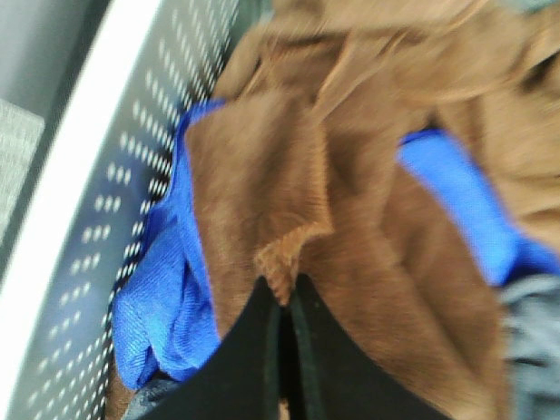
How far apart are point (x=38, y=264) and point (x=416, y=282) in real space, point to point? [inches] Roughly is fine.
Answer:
approximately 6 in
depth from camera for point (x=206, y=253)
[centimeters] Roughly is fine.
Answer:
approximately 18 cm
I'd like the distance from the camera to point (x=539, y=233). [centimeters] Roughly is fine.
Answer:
approximately 23 cm
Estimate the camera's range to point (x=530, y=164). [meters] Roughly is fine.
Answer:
approximately 0.22 m
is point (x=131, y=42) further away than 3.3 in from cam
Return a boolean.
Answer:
true
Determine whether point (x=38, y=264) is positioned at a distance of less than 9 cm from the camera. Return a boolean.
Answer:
false
